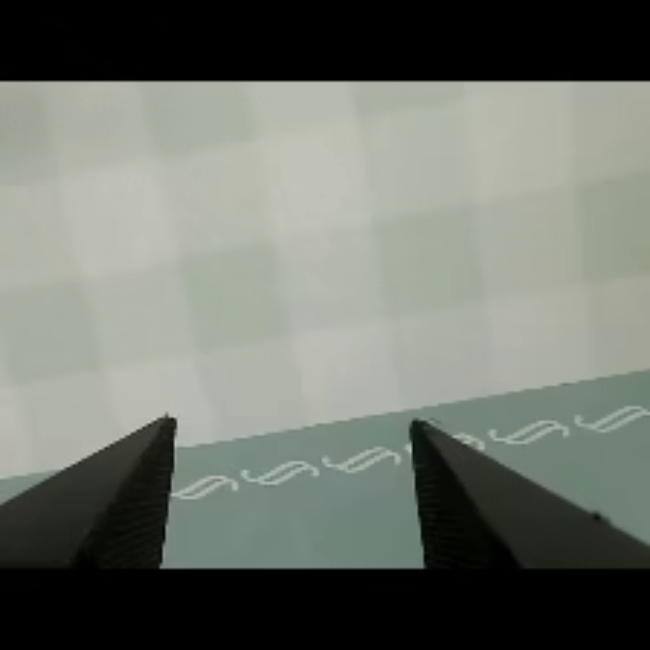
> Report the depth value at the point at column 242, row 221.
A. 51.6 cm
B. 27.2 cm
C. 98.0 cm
B. 27.2 cm
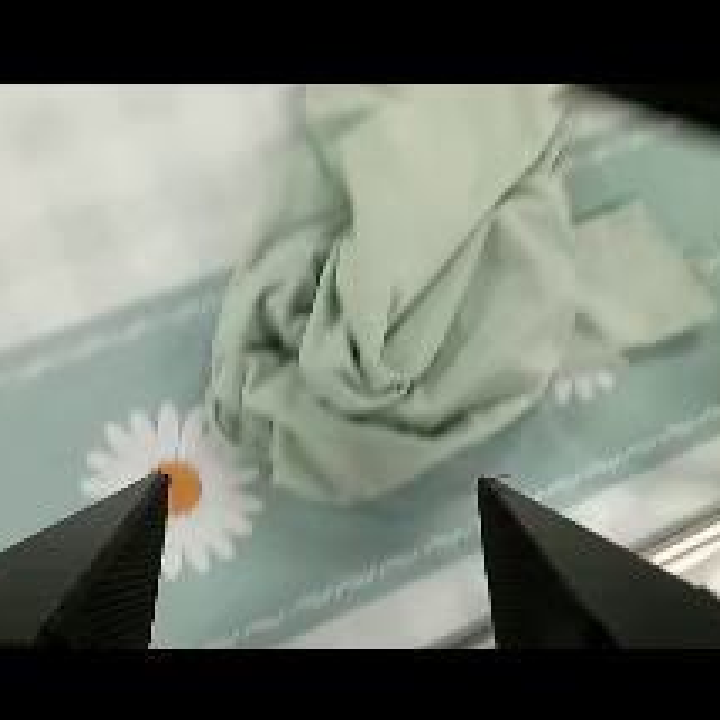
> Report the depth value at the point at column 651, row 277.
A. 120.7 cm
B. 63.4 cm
B. 63.4 cm
